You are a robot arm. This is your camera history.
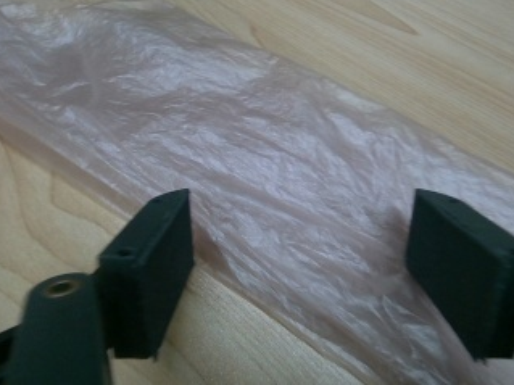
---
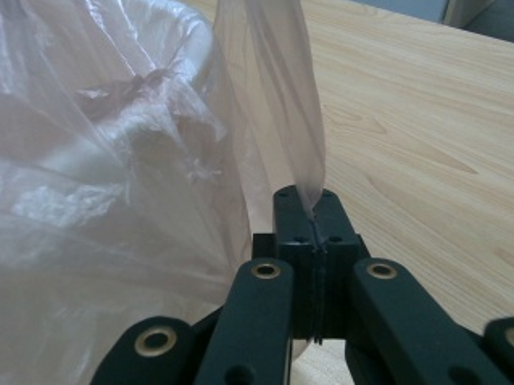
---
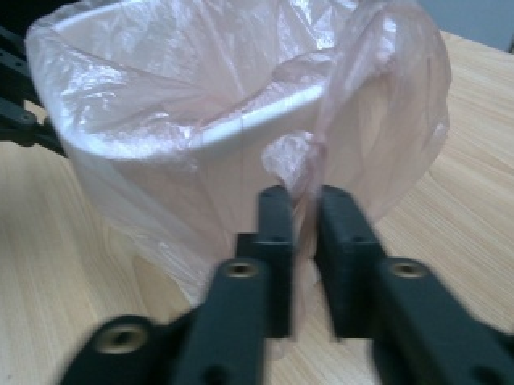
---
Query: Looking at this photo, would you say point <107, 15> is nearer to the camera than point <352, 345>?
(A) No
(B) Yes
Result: (B) Yes
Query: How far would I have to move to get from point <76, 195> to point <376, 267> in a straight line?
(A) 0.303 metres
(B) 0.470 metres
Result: (A) 0.303 metres
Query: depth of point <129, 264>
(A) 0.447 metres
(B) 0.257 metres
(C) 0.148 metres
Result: (B) 0.257 metres
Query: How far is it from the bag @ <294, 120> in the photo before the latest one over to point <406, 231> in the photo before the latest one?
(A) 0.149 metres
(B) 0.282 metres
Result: (A) 0.149 metres
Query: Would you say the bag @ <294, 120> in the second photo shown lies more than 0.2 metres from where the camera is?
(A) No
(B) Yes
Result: (A) No
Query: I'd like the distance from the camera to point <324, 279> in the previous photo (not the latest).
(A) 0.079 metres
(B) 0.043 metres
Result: (A) 0.079 metres
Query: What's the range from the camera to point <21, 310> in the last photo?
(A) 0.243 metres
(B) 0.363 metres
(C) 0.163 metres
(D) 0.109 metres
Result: (A) 0.243 metres
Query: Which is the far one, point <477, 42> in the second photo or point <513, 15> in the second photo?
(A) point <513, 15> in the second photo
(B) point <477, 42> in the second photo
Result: (A) point <513, 15> in the second photo
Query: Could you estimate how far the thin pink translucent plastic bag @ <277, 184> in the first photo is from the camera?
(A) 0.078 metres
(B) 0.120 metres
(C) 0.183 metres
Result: (B) 0.120 metres
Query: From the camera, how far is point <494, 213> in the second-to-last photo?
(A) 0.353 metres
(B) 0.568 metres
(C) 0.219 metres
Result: (C) 0.219 metres
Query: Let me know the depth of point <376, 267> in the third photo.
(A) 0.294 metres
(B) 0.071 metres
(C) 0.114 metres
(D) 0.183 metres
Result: (B) 0.071 metres
